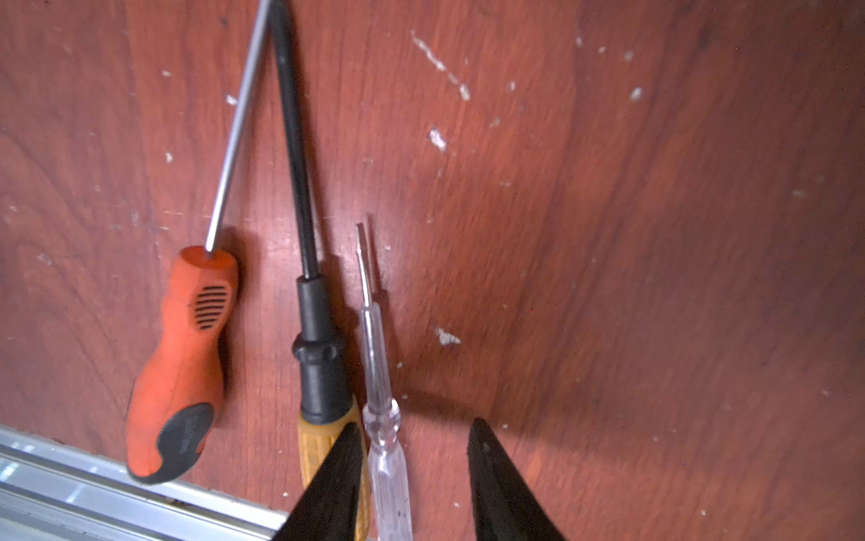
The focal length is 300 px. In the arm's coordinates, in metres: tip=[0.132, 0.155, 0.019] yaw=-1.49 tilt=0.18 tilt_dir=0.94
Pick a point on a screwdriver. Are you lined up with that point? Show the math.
Screwdriver: pixel (175, 401)
Going straight down, the gripper lands at: (418, 401)
Error right in the picture ≈ -0.075 m
Error up in the picture ≈ 0.009 m
Picture right, in the arm's axes = (cos(yaw), sin(yaw)) = (cos(-1.49), sin(-1.49)) = (0.081, -0.997)
Picture up, in the arm's axes = (-sin(yaw), cos(yaw)) = (0.997, 0.081)
Move = error right · picture right + error up · picture up = -0.075 · (0.081, -0.997) + 0.009 · (0.997, 0.081) = (0.003, 0.076) m
New position = tip + move = (0.132, 0.155) + (0.003, 0.076) = (0.135, 0.231) m
Length of the move = √(0.003² + 0.076²) = 0.076 m
Lined up (within 0.02 m)? 0.076 ≥ 0.02, so no
